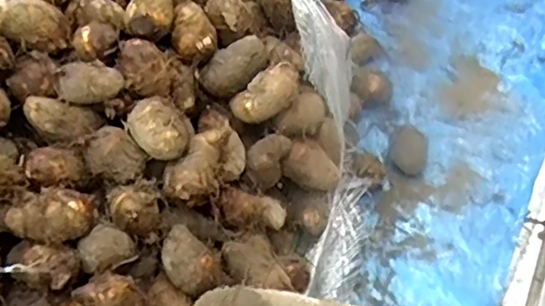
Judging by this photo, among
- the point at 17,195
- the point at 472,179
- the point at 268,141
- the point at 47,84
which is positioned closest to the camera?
the point at 17,195

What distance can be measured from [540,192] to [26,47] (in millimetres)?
504

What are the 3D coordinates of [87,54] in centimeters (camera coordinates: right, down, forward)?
(-13.6, -7.2, 43.9)

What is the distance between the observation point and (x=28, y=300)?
40.5 centimetres

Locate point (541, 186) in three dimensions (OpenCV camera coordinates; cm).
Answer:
(27.9, 3.5, 62.3)

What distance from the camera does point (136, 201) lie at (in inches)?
16.16

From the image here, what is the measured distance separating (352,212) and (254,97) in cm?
13.2

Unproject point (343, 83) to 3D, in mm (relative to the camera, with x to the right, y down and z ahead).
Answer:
(67, -66, 566)

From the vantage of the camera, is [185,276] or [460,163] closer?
[185,276]

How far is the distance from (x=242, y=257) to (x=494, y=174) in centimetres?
31.6

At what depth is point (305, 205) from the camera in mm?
508

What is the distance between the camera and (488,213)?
2.003 ft

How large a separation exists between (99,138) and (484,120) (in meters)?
0.439

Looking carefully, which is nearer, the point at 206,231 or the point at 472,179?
the point at 206,231

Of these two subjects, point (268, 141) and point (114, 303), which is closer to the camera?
point (114, 303)

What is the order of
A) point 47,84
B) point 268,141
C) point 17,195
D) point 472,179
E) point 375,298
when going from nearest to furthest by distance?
point 17,195, point 47,84, point 268,141, point 375,298, point 472,179

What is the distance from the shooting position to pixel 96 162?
1.394 feet

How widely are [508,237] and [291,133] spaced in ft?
0.860

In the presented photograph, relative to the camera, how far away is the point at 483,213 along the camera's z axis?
2.008ft

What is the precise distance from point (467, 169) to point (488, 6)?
9.81 inches

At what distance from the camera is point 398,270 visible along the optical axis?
0.590 metres

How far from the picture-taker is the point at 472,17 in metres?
0.760

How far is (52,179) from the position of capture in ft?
1.370
